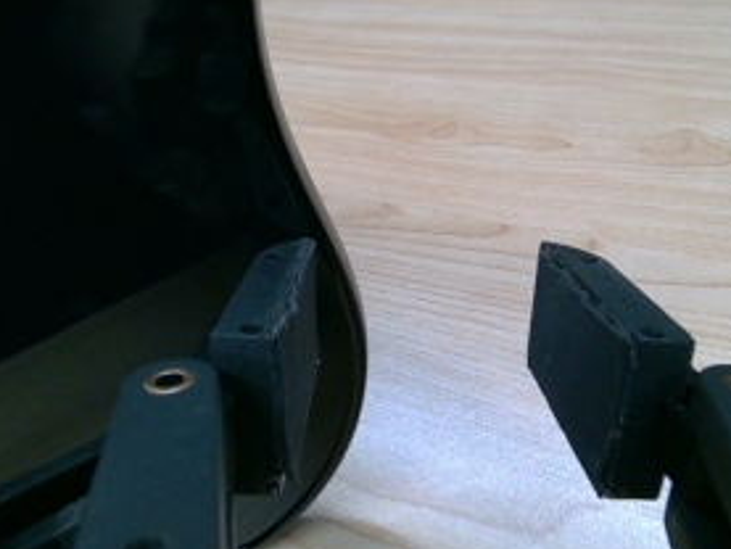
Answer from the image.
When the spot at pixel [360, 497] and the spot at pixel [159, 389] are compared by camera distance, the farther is the spot at pixel [360, 497].
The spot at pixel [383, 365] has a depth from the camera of 189 mm.
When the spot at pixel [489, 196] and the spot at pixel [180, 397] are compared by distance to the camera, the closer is the spot at pixel [180, 397].
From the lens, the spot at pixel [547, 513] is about 149 mm away.
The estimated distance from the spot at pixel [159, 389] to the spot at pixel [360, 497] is 107 mm.
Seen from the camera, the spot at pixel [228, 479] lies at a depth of 60 mm.
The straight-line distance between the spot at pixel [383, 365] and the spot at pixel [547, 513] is 66 mm.
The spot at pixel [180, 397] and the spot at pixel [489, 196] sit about 187 mm from each other.
